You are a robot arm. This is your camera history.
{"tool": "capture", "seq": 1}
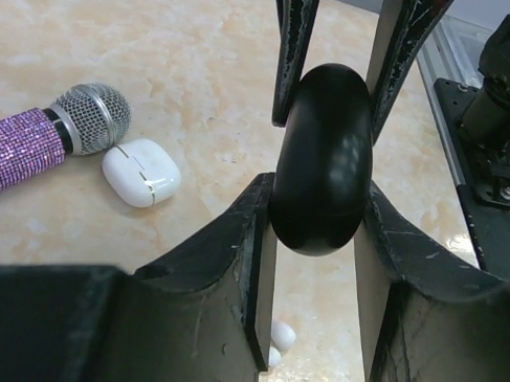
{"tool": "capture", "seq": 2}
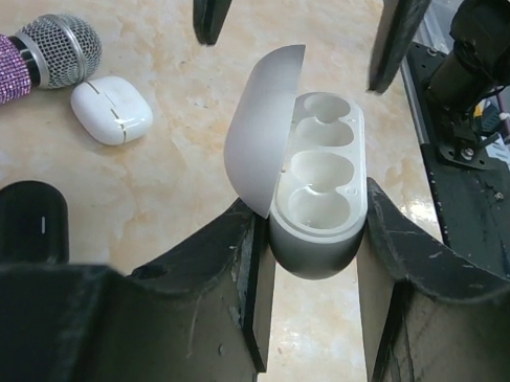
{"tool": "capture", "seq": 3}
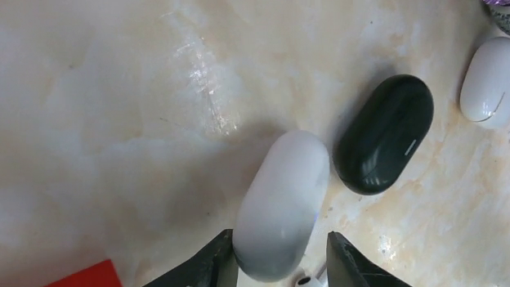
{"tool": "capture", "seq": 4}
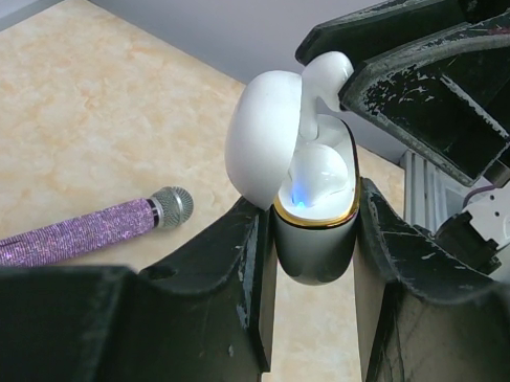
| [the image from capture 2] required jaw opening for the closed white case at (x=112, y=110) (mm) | 44 |
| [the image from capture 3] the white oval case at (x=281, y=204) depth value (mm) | 124 |
